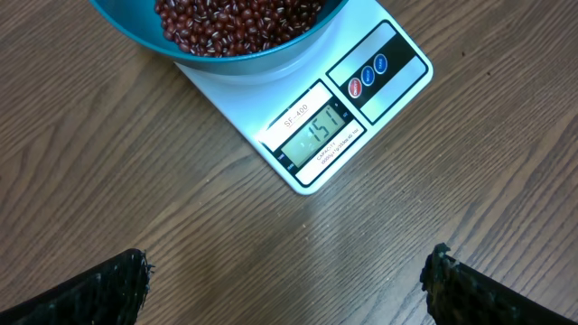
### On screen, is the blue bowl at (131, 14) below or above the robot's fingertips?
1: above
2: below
1

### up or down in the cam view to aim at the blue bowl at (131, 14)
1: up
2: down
1

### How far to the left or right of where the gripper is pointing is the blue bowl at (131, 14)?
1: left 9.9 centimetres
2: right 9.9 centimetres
1

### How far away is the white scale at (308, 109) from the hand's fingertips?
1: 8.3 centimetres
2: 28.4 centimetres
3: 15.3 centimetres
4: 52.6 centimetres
3

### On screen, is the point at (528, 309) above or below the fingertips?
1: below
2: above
1

